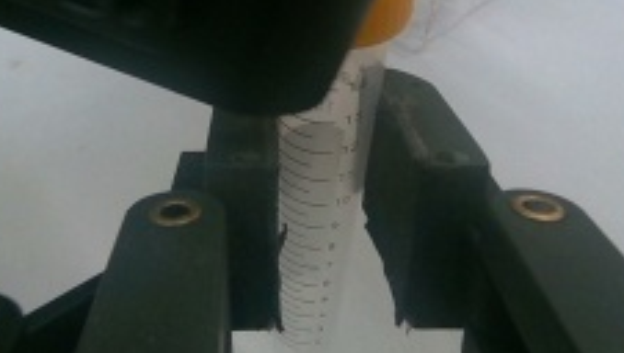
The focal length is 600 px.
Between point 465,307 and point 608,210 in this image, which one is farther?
point 608,210

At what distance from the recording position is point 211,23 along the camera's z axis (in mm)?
59

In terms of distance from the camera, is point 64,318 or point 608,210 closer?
point 64,318

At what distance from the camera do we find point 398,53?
0.964 feet

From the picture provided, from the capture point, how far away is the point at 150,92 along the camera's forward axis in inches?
10.46

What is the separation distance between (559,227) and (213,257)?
39mm

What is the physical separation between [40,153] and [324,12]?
21.0 cm

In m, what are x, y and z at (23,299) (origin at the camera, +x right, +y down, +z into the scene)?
(-0.095, 0.040, 0.195)

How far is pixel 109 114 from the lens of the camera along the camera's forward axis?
10.01 inches

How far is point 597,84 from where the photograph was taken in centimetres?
28.6

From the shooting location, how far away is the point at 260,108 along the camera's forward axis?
0.219ft

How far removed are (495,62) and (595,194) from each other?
85 mm

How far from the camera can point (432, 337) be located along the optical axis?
0.196m

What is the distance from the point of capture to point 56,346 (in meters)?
0.063

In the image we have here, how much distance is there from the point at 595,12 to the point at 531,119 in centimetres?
10.5

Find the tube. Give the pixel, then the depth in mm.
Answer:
[321, 197], 90 mm

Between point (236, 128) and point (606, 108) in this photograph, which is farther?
point (606, 108)

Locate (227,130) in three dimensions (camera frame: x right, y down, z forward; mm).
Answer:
(-11, -6, 79)
